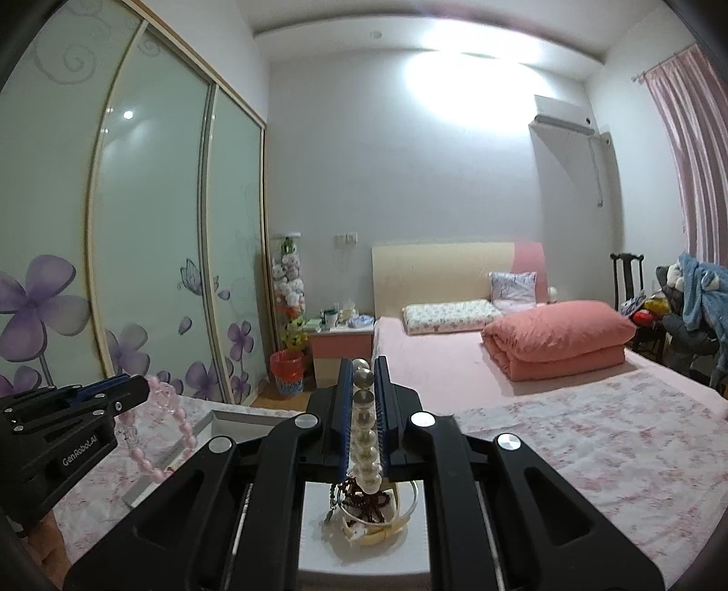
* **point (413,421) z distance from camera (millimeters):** 76
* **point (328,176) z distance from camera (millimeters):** 2163
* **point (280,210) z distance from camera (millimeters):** 2223
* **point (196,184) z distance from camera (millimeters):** 1317
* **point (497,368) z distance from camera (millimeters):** 1151
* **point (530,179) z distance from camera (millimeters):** 2017
